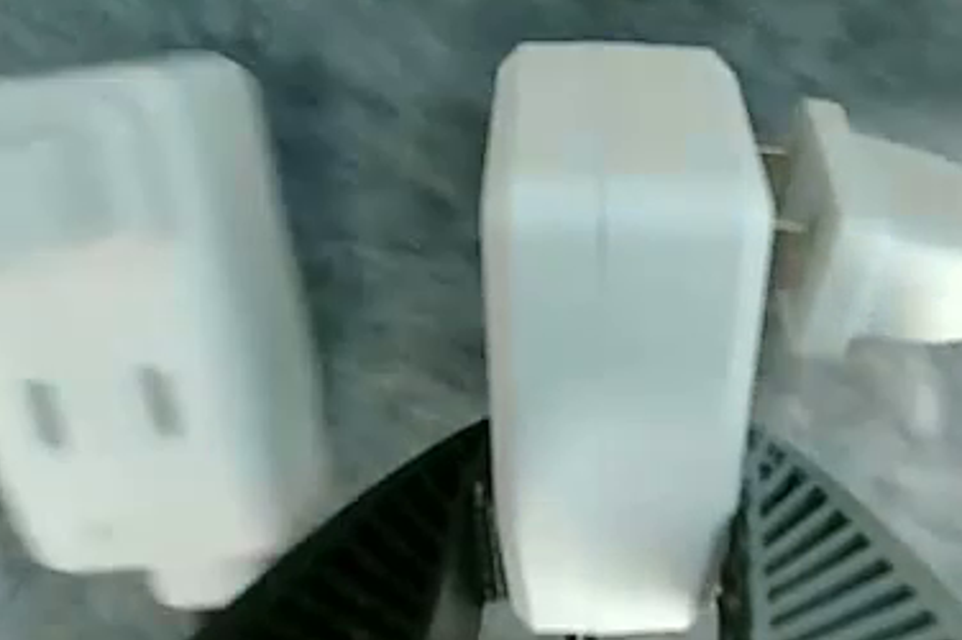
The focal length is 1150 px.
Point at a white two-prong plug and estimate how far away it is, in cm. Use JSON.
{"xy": [83, 218], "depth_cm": 12.9}
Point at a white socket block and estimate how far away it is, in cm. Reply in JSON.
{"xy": [630, 208], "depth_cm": 9.7}
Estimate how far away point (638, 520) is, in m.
0.117
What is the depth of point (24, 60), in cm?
17.1
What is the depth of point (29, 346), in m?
0.138
